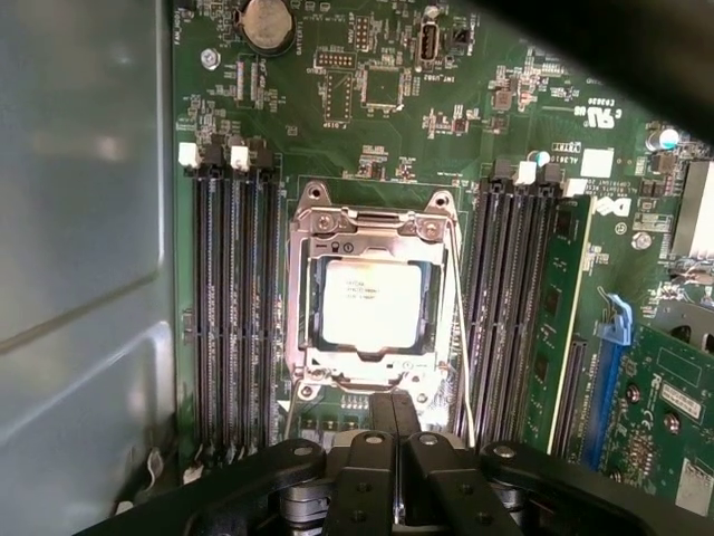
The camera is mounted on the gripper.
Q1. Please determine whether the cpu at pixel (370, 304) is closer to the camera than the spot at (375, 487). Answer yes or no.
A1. No.

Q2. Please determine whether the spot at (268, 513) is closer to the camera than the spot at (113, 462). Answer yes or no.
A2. Yes.

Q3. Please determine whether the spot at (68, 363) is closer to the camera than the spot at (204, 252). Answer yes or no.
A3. Yes.

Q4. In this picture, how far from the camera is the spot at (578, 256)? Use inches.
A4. 6.7 inches.

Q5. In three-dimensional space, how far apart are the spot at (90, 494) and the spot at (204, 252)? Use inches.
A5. 3.9 inches.

